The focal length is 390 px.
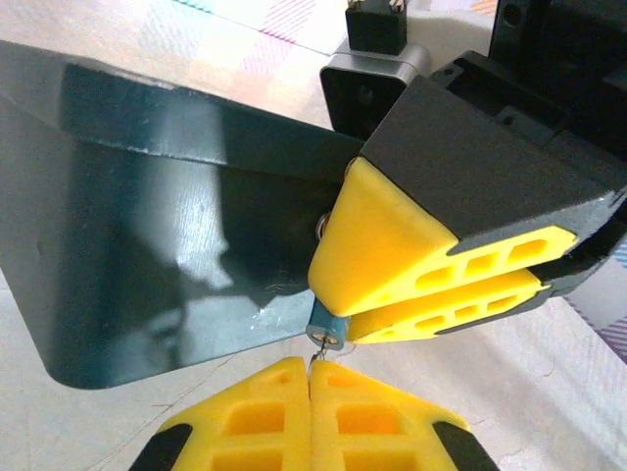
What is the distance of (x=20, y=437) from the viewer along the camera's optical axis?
0.132m

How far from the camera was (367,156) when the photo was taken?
0.096m

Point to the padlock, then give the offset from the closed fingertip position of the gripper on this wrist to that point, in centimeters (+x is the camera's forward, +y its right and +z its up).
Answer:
[329, 329], offset (1.0, 0.5, 1.0)

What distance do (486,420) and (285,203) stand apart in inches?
10.23

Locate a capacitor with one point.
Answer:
(315, 354)

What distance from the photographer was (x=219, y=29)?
0.503m

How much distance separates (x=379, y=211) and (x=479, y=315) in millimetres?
57

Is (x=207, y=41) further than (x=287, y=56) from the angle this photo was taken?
No

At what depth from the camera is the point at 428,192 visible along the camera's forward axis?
0.087m

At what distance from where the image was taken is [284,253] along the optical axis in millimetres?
116

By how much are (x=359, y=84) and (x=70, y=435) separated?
0.172 meters

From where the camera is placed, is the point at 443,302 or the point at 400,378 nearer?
the point at 443,302

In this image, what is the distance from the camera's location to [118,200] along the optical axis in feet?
0.254

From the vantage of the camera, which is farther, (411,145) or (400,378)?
(400,378)

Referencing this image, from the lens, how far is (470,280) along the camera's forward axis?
0.094 m

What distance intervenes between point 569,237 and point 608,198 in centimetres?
1.1

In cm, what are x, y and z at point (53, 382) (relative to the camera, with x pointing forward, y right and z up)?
(14.8, -9.9, -5.6)

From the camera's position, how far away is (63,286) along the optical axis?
83 millimetres

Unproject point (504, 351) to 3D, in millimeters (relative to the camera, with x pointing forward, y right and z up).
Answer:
(357, 184, -107)
